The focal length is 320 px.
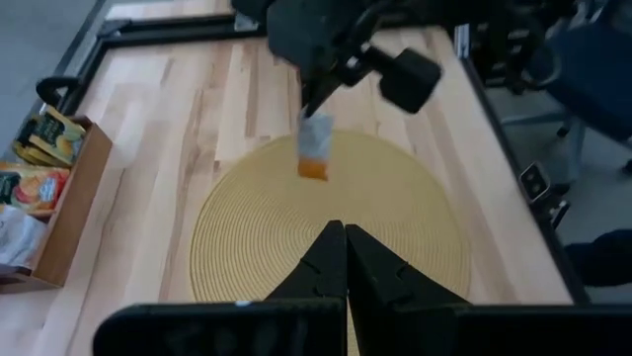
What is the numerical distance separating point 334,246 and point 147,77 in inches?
26.27

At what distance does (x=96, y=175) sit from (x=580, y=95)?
142.4 cm

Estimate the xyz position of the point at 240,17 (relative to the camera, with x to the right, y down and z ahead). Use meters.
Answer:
(-0.169, -0.352, 0.685)

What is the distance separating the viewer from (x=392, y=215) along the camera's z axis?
434 mm

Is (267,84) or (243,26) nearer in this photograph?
(267,84)

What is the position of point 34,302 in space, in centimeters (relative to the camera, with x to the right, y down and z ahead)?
(-35.1, 14.9, 39.0)

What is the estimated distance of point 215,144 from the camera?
0.518m

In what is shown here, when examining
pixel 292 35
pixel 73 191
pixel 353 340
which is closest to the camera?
pixel 292 35

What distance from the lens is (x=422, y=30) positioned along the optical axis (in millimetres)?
672

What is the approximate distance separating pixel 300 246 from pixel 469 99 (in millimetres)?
391

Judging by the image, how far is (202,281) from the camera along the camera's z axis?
394mm

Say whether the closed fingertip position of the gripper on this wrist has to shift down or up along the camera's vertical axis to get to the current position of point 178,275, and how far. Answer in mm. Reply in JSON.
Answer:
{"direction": "down", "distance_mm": 100}

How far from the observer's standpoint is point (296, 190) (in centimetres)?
46.1

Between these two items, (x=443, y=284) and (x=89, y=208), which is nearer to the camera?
(x=443, y=284)

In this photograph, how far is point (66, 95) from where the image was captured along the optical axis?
0.570 meters

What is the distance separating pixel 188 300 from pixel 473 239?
1.200 ft

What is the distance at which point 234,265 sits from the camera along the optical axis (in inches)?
15.89

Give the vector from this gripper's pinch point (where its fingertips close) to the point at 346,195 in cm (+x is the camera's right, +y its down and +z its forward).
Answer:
(2.8, 0.1, 34.5)

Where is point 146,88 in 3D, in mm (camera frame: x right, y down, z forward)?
(-326, -175, 601)

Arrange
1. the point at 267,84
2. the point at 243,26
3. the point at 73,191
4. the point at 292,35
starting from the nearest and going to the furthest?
1. the point at 292,35
2. the point at 73,191
3. the point at 267,84
4. the point at 243,26

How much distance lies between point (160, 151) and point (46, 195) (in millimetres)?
157

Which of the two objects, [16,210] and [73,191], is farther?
[73,191]

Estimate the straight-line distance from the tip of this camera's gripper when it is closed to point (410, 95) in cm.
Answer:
16.9

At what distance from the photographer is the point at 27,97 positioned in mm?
1812

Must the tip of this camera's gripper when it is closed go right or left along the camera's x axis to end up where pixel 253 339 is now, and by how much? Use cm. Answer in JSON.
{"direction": "left", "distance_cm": 1.8}

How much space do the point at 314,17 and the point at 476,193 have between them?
1.176 ft

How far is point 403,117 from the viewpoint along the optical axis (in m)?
0.536
